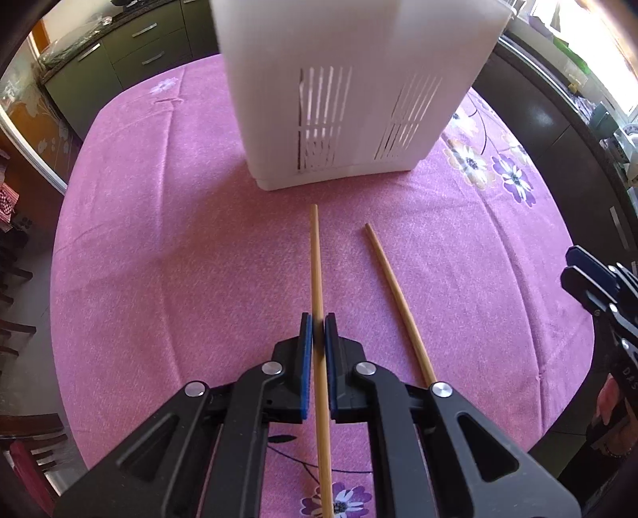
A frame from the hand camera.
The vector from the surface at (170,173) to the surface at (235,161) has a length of 0.059 m.
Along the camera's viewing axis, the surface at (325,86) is 0.090 m out.
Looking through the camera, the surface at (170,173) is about 0.171 m away.
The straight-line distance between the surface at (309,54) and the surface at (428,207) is 0.142 m.
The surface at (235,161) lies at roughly 0.176 m from the camera.
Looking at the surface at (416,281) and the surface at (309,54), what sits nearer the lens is the surface at (309,54).
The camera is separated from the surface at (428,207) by 0.174 m.
